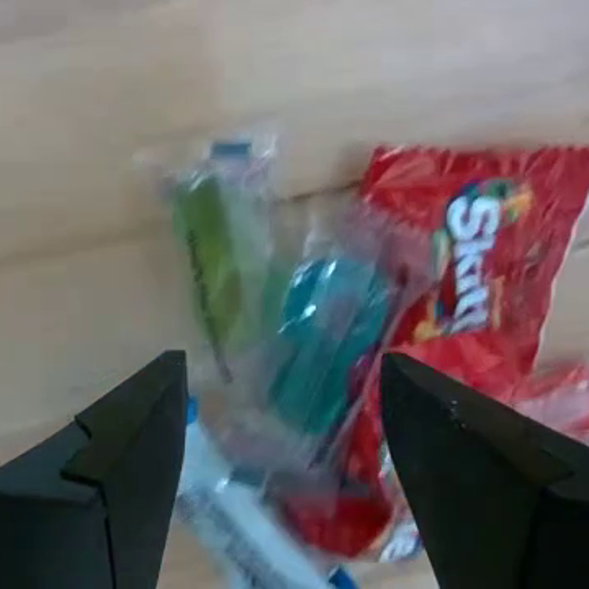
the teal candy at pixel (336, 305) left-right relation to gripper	right
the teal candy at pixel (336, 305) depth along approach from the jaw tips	2.3 centimetres
